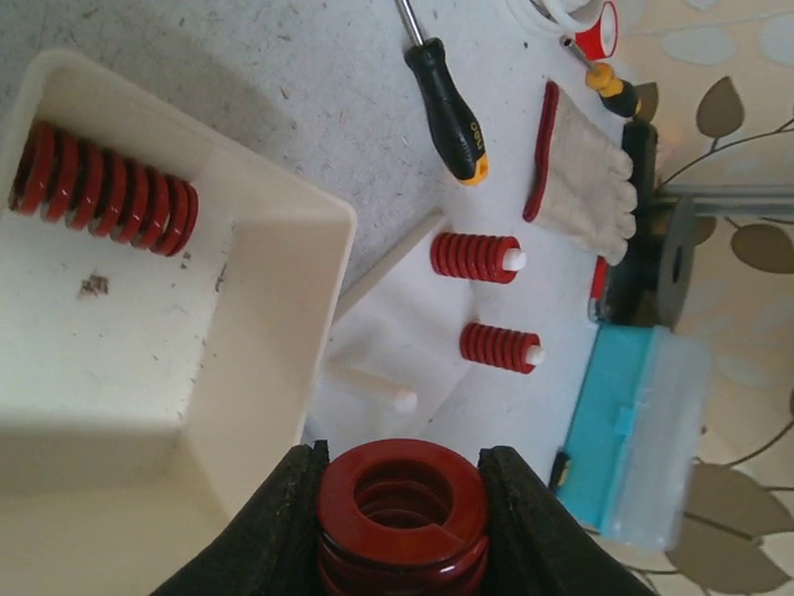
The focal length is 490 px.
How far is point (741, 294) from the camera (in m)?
0.713
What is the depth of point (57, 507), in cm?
17.7
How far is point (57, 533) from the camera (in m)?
0.163
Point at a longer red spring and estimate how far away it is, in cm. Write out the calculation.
Position in the image: (459, 255)
Edge pixels: (473, 279), (476, 234)
Size in pixels = sqrt((476 - 473)^2 + (279 - 234)^2) = 45 px
True size ≈ 2.8 cm
Depth = focal length * true size / size in pixels = 490 * 2.8 / 45 = 30.5 cm
